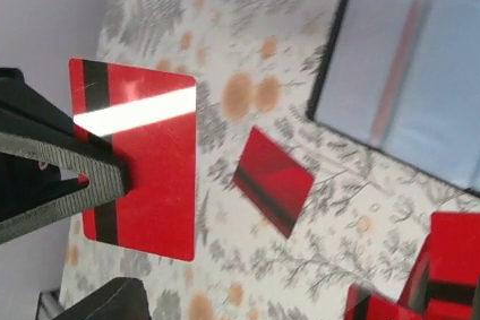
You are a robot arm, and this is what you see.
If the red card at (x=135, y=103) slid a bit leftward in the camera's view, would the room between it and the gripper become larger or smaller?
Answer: Larger.
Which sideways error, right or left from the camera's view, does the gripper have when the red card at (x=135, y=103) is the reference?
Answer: Right.
